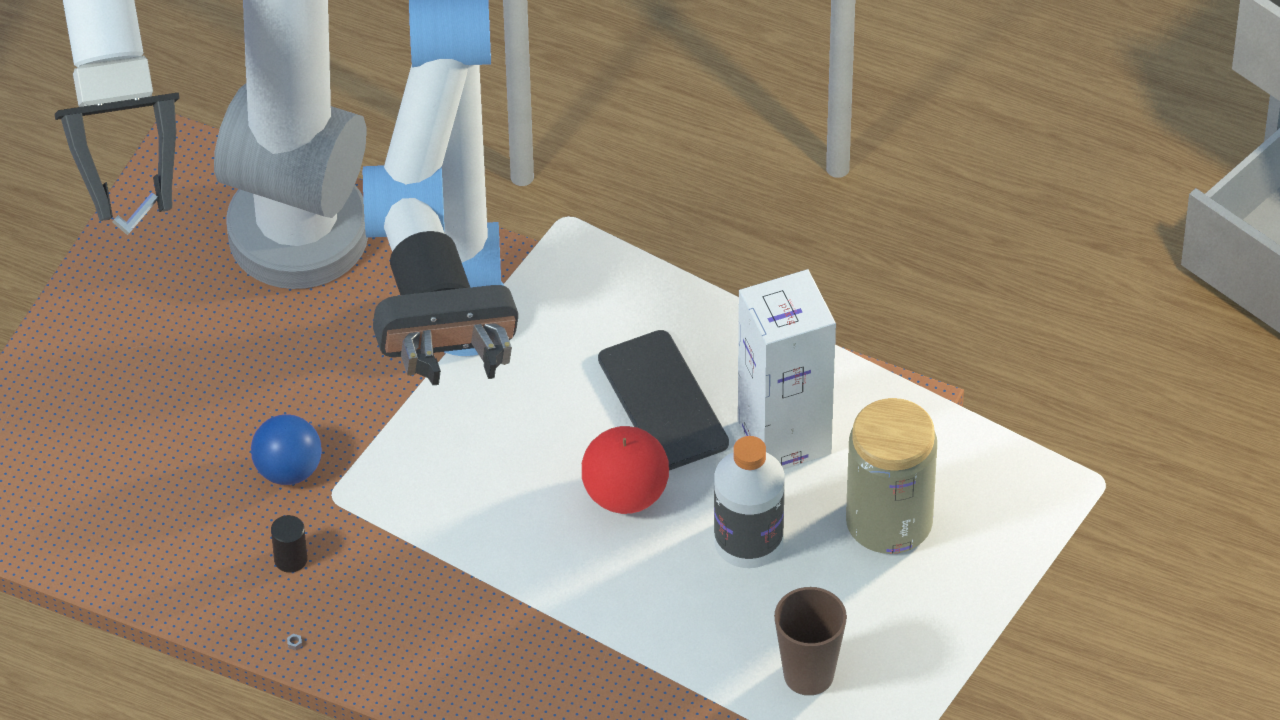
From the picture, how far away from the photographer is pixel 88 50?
476.2 cm

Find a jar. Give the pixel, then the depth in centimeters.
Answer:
[891,476], 489.2 centimeters

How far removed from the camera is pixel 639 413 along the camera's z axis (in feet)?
16.691

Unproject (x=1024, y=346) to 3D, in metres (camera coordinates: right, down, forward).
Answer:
(0.451, -0.016, 6.249)

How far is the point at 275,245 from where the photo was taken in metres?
5.184

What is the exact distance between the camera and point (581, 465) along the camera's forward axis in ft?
16.422

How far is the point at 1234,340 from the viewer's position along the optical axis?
20.511ft

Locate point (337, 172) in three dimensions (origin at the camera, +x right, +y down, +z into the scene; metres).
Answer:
(-0.290, -0.179, 5.104)

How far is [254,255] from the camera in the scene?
5177 millimetres

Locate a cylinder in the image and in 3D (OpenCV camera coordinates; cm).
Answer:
[289,543], at (-32.5, 17.0, 494.9)

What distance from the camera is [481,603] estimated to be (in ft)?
16.284

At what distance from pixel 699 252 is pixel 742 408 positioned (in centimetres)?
129.6

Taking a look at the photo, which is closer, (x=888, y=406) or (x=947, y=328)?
(x=888, y=406)

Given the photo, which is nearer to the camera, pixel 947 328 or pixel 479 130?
pixel 479 130

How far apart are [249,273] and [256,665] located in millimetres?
460

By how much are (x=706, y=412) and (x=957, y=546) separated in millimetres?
280

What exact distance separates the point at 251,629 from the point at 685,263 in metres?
1.489

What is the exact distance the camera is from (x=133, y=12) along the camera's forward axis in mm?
4782

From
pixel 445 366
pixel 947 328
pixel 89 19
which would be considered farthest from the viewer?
pixel 947 328
